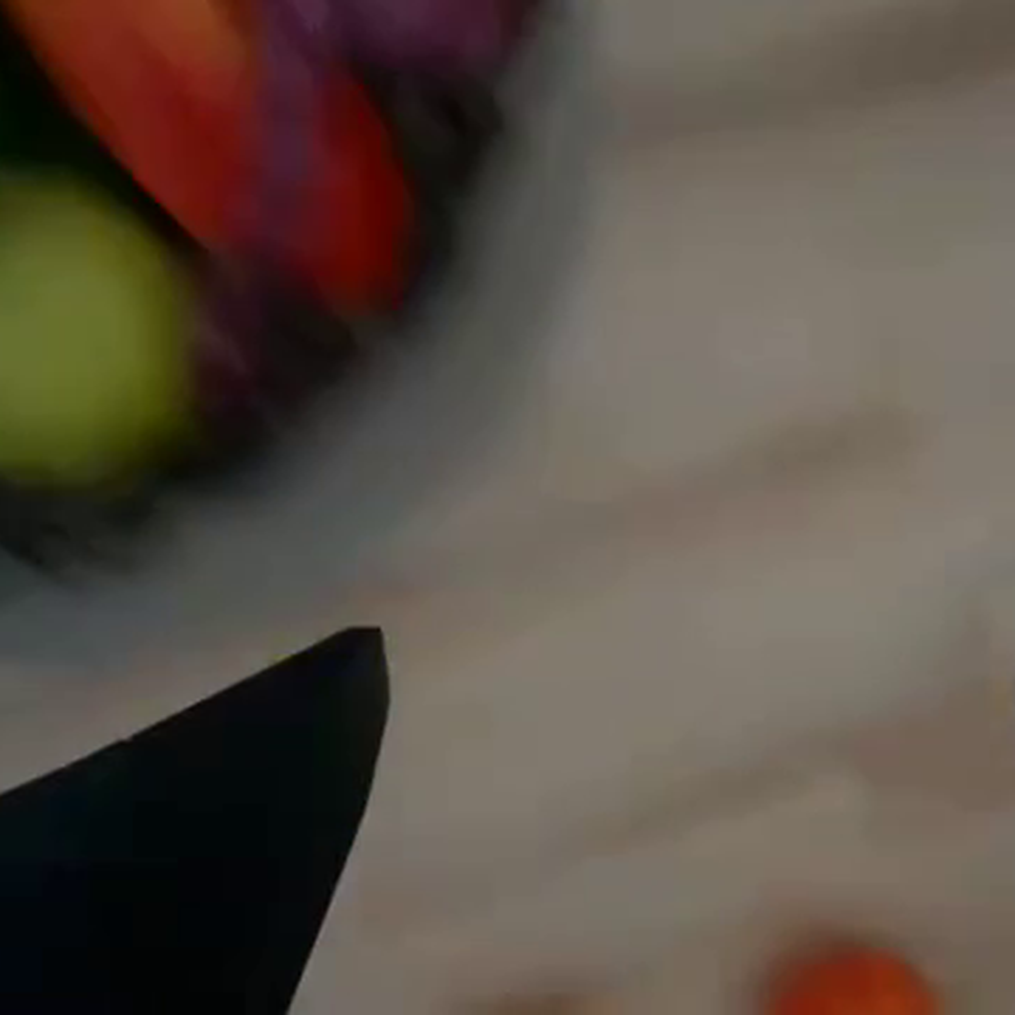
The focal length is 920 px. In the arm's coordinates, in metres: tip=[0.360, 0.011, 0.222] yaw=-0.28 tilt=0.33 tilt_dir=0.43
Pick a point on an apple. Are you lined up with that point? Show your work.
Apple: pixel (12, 305)
Where the gripper would land: (507, 485)
Gap right in the picture ≈ -0.120 m
Gap up in the picture ≈ 0.053 m
Picture right, in the arm's axes = (cos(yaw), sin(yaw)) = (cos(-0.28), sin(-0.28)) = (0.961, -0.276)
Picture up, in the arm's axes = (-sin(yaw), cos(yaw)) = (0.276, 0.961)
Move = gap right × picture right + gap up × picture up = -0.120 × (0.961, -0.276) + 0.053 × (0.276, 0.961) = (-0.101, 0.084) m
Goal = tip + move = (0.360, 0.011) + (-0.101, 0.084) = (0.259, 0.095) m
Length of the move = √((-0.101)² + 0.084²) = 0.131 m
Lined up (within 0.02 m)? 0.131 ≥ 0.02, so no
